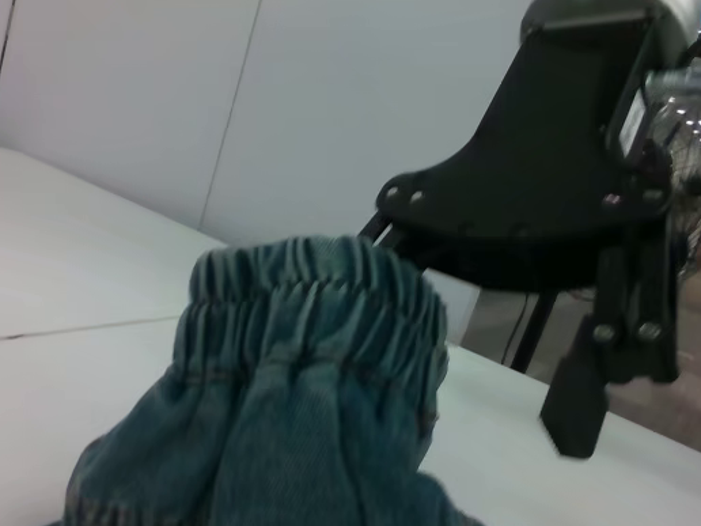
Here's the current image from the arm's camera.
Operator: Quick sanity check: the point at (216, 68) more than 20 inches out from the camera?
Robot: yep
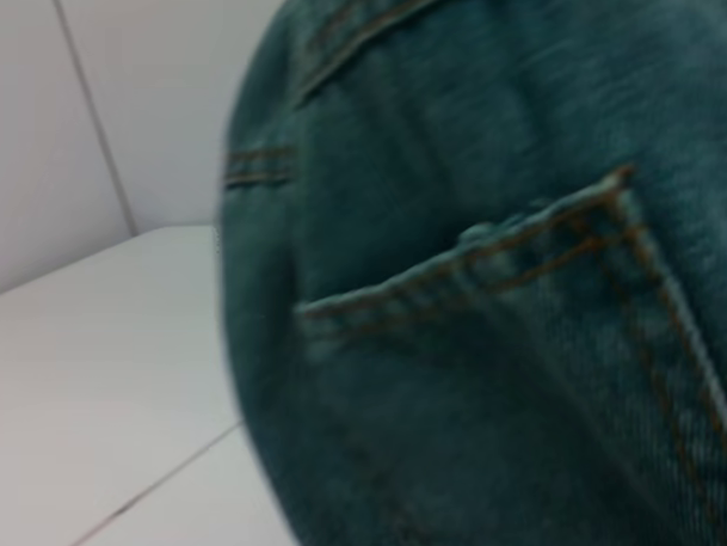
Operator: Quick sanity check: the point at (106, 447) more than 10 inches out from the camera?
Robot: yep
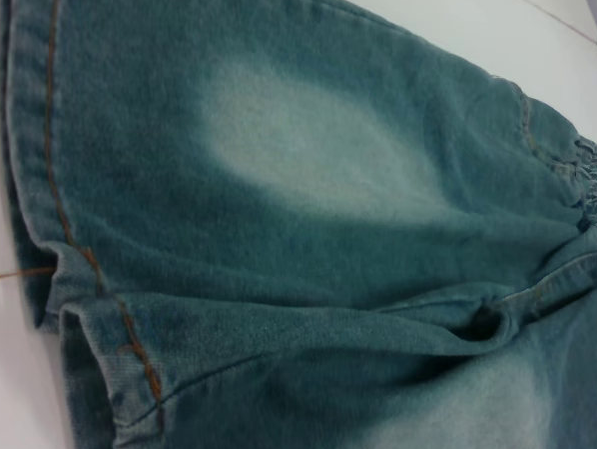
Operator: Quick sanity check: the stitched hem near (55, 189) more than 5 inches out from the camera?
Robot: yep
